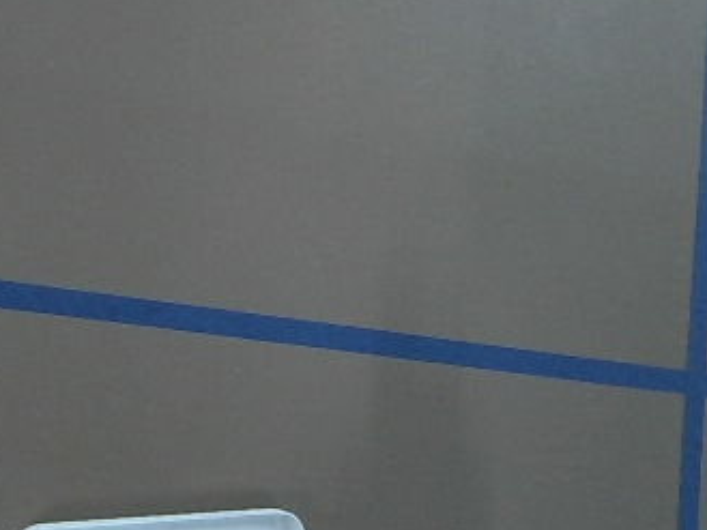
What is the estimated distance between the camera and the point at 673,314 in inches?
17.45

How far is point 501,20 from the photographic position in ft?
1.393

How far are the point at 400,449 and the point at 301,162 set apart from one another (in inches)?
4.68

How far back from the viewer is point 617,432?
0.429 meters

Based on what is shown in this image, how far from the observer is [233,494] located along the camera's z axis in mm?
371

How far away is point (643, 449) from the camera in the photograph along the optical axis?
0.433 meters

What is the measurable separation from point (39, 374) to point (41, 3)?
137mm

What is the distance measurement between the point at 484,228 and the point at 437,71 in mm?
67

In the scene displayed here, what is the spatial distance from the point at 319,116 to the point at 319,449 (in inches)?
5.09

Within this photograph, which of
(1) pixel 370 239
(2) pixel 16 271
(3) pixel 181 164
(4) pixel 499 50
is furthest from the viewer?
(4) pixel 499 50

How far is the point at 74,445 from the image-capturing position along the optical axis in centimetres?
35.2

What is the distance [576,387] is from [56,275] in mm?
216

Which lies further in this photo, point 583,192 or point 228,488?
point 583,192

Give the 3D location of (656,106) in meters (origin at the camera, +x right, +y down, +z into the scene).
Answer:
(0.131, -0.070, 0.448)

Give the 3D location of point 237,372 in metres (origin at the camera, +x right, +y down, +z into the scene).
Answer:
(-0.044, 0.040, 0.375)

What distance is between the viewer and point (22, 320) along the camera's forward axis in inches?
13.73

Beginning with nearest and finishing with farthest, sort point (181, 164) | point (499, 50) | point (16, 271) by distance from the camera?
point (16, 271) < point (181, 164) < point (499, 50)

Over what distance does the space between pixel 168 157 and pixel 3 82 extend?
0.216 feet

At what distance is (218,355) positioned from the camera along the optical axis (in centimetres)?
37.3

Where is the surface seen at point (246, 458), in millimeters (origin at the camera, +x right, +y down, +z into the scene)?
(-40, 72, 374)

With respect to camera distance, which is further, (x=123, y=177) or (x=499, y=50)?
(x=499, y=50)

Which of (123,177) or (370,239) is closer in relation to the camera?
(123,177)

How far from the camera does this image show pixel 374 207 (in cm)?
39.9
